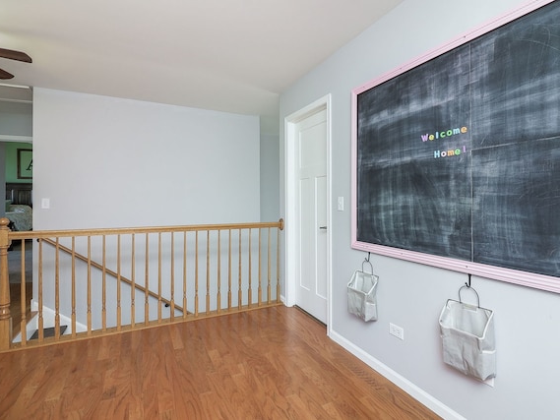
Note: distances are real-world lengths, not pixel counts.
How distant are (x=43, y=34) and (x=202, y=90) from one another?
138 cm

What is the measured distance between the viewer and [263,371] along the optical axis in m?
2.04

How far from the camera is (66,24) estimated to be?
210 centimetres

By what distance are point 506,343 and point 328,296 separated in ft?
4.60

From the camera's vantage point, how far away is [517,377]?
49.4 inches

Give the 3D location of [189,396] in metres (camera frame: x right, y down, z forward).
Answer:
(-0.53, 1.10, 1.79)

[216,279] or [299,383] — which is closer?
[299,383]

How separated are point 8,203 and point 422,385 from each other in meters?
9.39

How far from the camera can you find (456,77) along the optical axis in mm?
1472

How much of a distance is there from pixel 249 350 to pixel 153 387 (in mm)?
699

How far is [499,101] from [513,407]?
133 cm

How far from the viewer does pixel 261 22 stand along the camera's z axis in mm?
2031

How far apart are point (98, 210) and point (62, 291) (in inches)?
38.2

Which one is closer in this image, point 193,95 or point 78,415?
point 78,415

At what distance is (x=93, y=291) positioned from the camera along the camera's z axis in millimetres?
3642

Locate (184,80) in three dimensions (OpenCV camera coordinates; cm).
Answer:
(-95, -130, 306)

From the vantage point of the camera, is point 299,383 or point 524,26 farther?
point 299,383

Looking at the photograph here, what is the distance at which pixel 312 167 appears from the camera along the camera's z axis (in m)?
2.91

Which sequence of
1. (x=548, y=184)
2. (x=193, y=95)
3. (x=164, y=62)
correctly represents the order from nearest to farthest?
(x=548, y=184)
(x=164, y=62)
(x=193, y=95)

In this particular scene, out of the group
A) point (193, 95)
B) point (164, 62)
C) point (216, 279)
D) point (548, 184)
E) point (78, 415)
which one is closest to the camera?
point (548, 184)

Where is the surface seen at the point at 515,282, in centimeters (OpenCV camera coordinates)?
(100, 31, 124)

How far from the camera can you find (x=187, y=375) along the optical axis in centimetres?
202

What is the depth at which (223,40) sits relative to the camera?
228 centimetres
